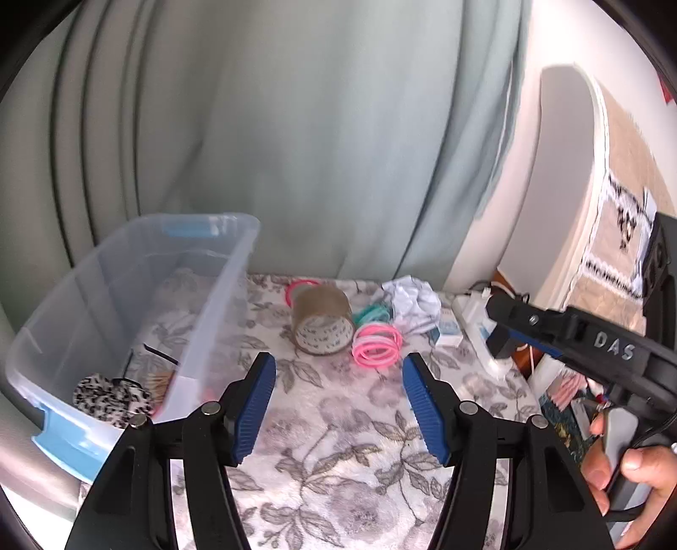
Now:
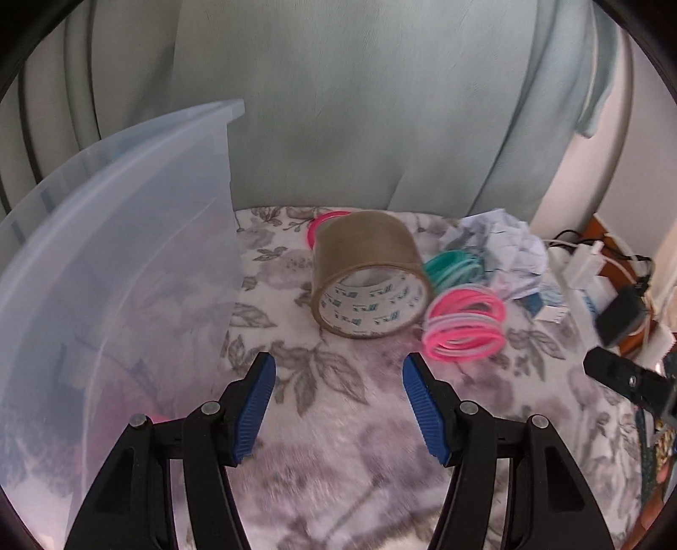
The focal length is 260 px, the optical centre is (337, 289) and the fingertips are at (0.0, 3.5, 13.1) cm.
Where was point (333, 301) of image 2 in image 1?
[302, 334]
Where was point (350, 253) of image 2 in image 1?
[313, 308]
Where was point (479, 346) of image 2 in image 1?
[385, 358]
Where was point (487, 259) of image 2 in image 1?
[394, 309]
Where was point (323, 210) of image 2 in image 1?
[295, 279]
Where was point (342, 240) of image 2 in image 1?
[308, 300]
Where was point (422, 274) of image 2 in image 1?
[349, 318]
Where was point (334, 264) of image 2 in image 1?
[304, 313]
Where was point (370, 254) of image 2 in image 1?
[324, 309]
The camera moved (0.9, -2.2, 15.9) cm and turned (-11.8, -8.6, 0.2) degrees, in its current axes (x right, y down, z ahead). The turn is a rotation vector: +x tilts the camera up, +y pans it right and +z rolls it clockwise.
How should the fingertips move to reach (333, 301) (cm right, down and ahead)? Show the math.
Same point in image 1: (302, 334)
Lens distortion: small
Without the rotation = (302, 334) rotated by (11.8, 8.6, -0.2) degrees = (342, 280)
Parallax in y = 280 - 301 = -21 px
Pixels from centre = 280 - 289 = -9 px
Depth = (focal length × move down - pixels from centre × move ahead) / parallax = (260 × (-2.2) - (-9) × 15.9) / (-21) = (-572 - (-143.1)) / (-21) = -428.9 / (-21) = 20.4 cm
Right of the camera = (x - centre x) × depth / focal length = (333 - 337) × 20.4 / 260 = -0.3 cm
Down from the camera = (y - centre y) × depth / focal length = (301 - 289) × 20.4 / 260 = 0.9 cm
From the fingertips = (right, down, depth) - fingertips = (-0.3, 0.9, 20.4) - (0.0, 3.5, 13.1) = (-0.3, -2.6, 7.3) cm
If I closed now, would that point be between the fingertips? no
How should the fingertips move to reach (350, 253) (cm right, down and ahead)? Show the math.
Same point in image 1: (313, 308)
Lens distortion: small
Without the rotation = (313, 308) rotated by (11.8, 8.6, -0.2) degrees = (352, 254)
Parallax in x = 352 - 350 = 2 px, too small to triangulate
Estimated depth ≈ 15.4 cm
Right of the camera = (x - centre x) × depth / focal length = (350 - 337) × 15.4 / 260 = 0.8 cm
Down from the camera = (y - centre y) × depth / focal length = (253 - 289) × 15.4 / 260 = -2.1 cm
From the fingertips = (right, down, depth) - fingertips = (0.8, -2.1, 15.4) - (0.0, 3.5, 13.1) = (0.8, -5.6, 2.3) cm
If I closed now, would that point be between the fingertips? no
